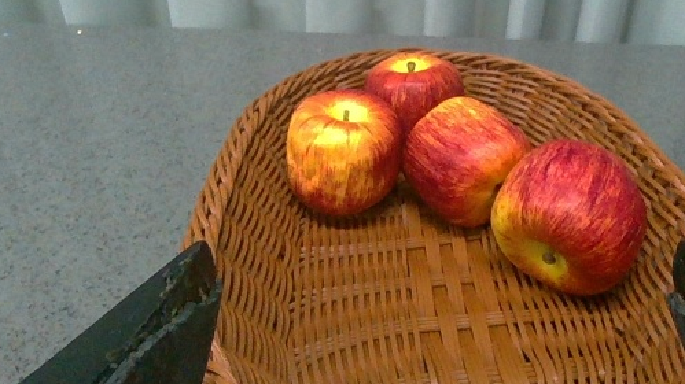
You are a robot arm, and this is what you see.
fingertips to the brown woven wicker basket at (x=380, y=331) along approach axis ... 10 centimetres
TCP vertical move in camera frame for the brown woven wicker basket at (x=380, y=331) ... down
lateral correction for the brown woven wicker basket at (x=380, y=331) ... left
